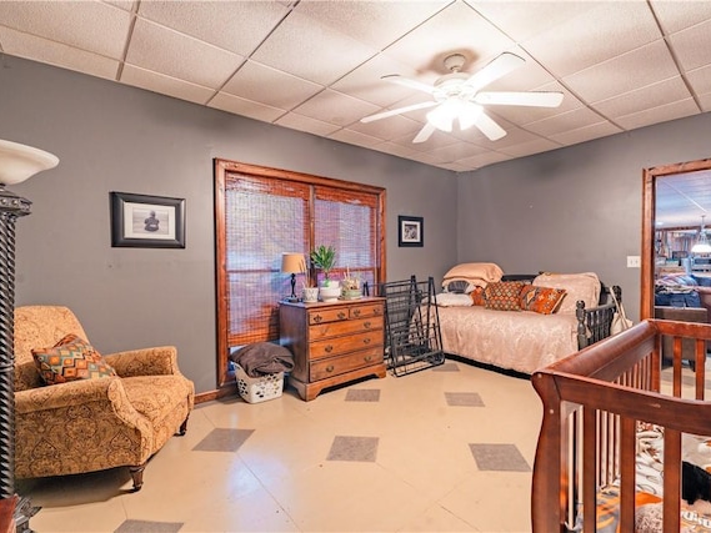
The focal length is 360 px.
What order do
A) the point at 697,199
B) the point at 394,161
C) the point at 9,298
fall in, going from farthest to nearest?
the point at 697,199, the point at 394,161, the point at 9,298

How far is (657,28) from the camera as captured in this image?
193cm

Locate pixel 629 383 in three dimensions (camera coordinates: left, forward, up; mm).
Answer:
(-1034, 1293, -443)

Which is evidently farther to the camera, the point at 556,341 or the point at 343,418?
the point at 556,341

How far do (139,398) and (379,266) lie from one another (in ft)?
9.32

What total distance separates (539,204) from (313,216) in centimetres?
285

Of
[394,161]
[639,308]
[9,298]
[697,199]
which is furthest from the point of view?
[697,199]

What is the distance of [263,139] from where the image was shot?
3.39 meters

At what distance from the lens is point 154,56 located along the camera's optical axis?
7.68ft

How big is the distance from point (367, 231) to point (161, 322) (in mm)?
2335

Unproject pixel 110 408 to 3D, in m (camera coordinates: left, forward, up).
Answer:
(1.19, 1.81, -0.70)

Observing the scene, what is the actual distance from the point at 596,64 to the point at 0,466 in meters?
3.83

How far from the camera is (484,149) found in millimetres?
4166

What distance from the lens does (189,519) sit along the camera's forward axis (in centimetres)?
169

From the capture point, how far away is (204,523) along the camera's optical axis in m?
1.66

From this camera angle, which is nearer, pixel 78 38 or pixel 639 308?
pixel 78 38

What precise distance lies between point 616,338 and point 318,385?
2.36m

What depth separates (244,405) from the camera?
3.02 m

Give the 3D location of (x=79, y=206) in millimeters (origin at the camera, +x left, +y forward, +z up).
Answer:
(1926, 2604, 421)

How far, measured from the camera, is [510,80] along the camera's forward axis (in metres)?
2.54

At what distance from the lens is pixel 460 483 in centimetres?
186

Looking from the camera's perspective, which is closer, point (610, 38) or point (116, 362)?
point (610, 38)

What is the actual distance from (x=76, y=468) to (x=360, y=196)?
3.30 meters
